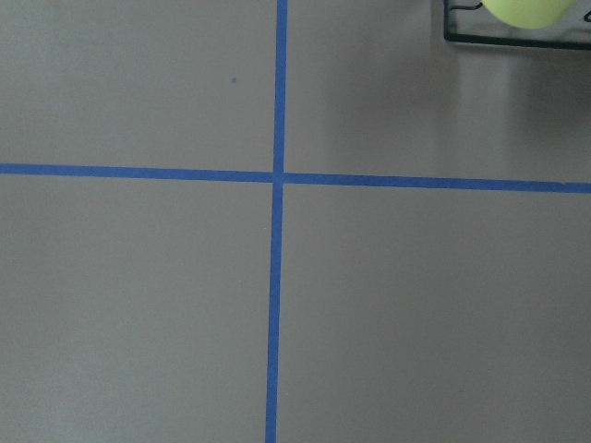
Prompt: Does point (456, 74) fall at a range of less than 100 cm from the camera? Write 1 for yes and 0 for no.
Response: 1

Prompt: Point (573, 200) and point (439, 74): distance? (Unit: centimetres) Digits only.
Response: 17.1

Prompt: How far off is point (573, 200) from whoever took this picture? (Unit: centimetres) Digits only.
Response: 39.4

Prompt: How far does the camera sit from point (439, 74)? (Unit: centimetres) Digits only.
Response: 39.2

